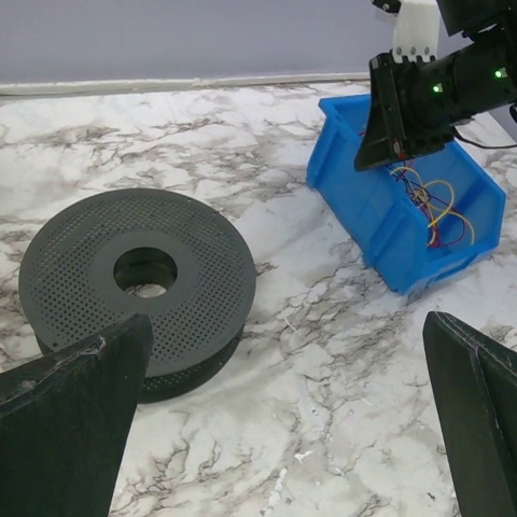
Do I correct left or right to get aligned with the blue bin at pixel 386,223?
right
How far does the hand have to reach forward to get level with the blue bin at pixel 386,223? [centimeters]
28.7 cm
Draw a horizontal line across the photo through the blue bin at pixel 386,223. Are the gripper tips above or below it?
below
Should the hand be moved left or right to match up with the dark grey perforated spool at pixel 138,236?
left
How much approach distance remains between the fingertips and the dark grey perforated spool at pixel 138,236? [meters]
0.220 m
